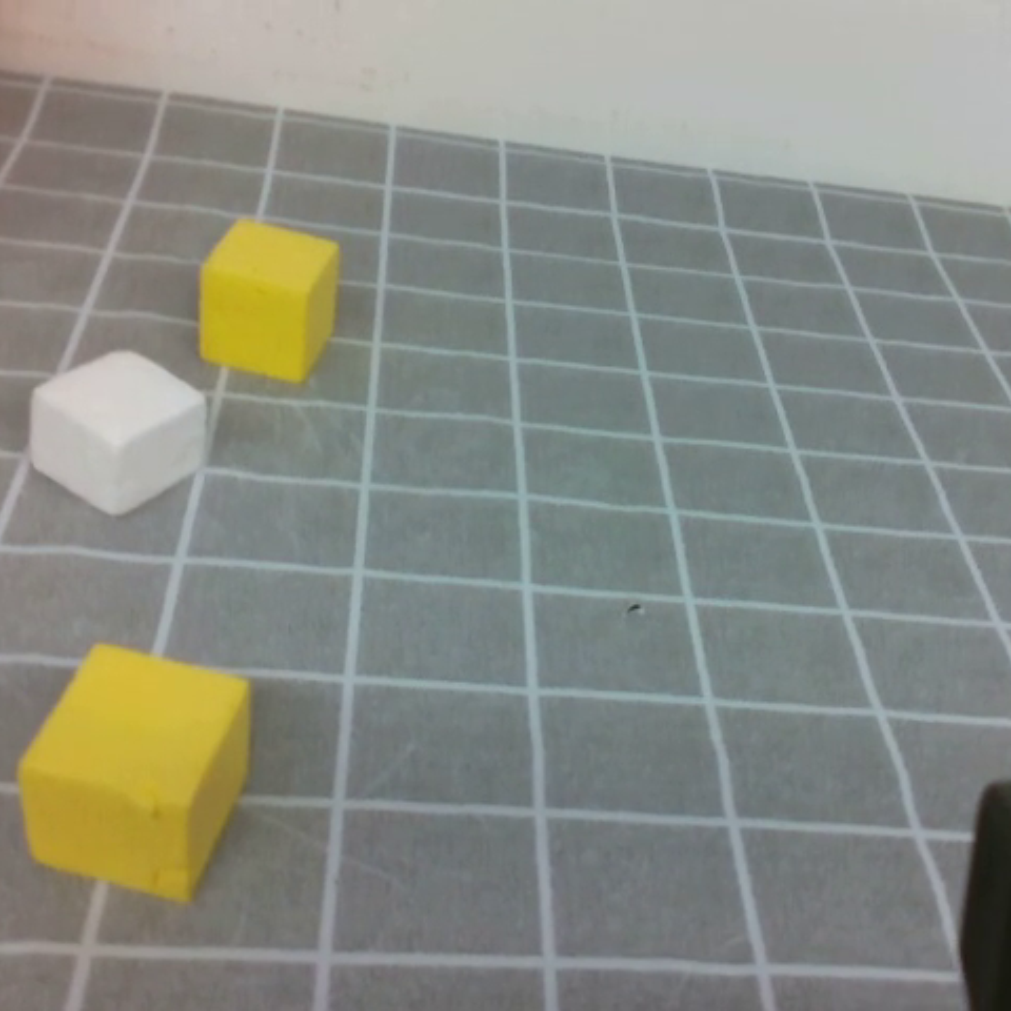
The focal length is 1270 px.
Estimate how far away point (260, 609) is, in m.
0.347
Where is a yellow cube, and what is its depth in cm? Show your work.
Pixel: (133, 769)
Endpoints: (104, 876), (161, 660)
Apparent size = sqrt((161 - 104)^2 + (876 - 660)^2) = 223 px
Real size: about 4.7 cm
Distance from the camera = focal length * real size / apparent size = 1270 * 4.7 / 223 = 26.8 cm
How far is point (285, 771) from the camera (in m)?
0.309
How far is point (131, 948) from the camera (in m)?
0.268
